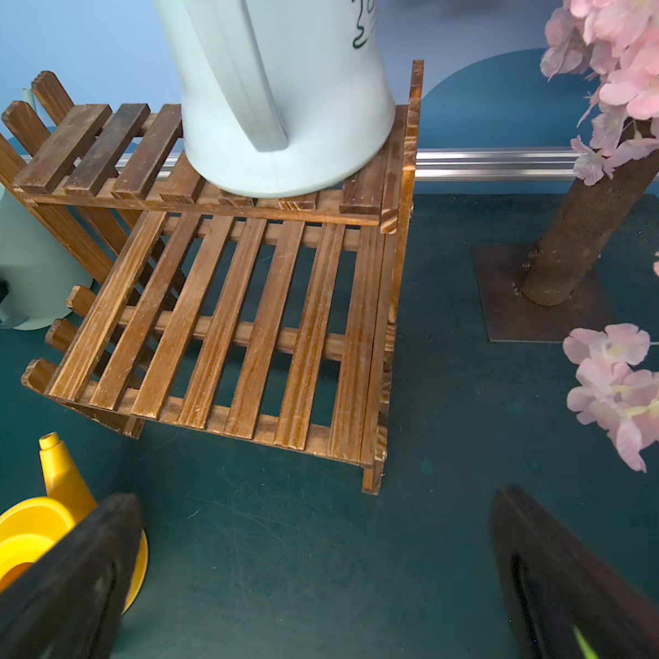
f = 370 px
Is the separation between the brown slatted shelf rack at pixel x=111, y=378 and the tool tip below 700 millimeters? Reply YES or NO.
YES
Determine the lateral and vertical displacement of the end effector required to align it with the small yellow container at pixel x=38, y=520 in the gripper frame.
Move 22.1 centimeters to the left and 19.4 centimeters down.
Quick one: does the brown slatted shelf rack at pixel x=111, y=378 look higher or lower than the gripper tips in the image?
The brown slatted shelf rack at pixel x=111, y=378 is higher in the image.
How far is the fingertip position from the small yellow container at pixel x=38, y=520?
Around 32.6 centimeters, I'd say.
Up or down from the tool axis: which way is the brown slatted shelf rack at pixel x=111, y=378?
It's down.
